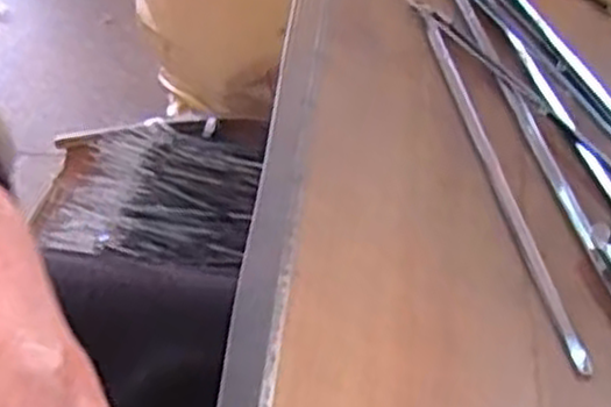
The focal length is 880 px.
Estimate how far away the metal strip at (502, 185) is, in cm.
32.8
